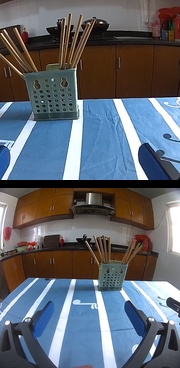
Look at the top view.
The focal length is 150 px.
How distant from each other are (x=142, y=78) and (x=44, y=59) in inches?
40.43

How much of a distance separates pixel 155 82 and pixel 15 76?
4.956 feet

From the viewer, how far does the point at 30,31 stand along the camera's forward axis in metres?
1.86

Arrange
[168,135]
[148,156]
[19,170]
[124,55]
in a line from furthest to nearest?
[124,55]
[168,135]
[19,170]
[148,156]

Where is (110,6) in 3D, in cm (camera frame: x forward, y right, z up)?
(180.2, 29.3, 109.0)

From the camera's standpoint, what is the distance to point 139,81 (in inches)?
62.33

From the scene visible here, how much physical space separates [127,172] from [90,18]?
6.333ft

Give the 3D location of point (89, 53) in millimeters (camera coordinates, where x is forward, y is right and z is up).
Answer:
(1462, -5, 350)

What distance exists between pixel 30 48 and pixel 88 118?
1258mm

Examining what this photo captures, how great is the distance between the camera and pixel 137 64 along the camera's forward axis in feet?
4.97

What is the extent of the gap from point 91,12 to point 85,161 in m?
1.93

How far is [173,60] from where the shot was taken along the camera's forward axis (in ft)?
4.92

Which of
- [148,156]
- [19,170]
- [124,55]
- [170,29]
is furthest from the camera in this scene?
[170,29]

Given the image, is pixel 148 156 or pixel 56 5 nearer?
pixel 148 156

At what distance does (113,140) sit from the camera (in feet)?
1.07

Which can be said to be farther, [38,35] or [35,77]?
[38,35]

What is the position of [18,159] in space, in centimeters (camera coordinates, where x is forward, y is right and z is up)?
(26.7, -14.5, -14.1)

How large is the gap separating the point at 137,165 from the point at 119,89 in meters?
1.38

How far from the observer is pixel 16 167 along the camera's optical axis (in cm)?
24.4

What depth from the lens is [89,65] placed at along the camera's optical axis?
59.28 inches

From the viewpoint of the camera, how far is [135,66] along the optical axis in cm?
152.2

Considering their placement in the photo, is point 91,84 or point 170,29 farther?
point 170,29

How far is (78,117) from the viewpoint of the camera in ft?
1.39
